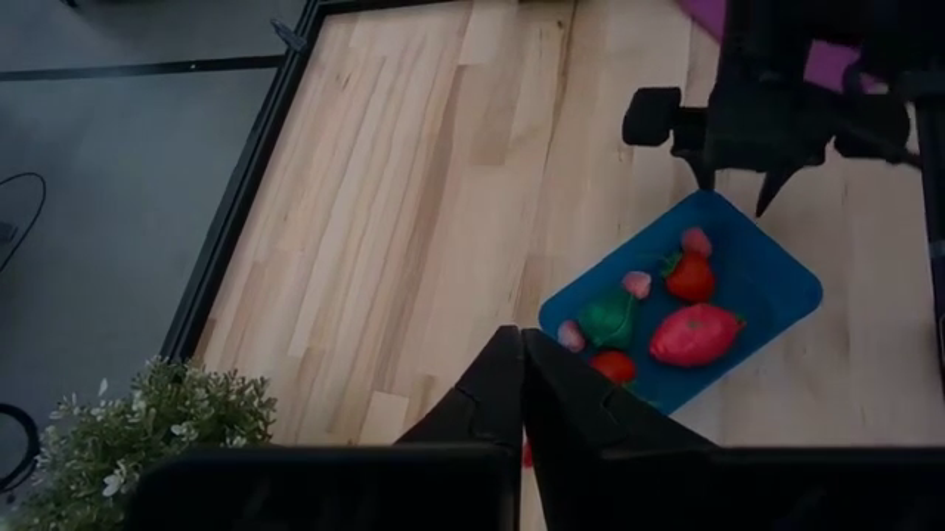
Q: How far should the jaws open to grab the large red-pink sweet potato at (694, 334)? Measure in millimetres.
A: 54 millimetres
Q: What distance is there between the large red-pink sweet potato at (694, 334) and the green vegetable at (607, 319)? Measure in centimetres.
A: 6.9 centimetres
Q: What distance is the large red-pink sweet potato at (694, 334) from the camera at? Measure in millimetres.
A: 382 millimetres
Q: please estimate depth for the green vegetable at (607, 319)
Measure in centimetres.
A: 40.7 centimetres
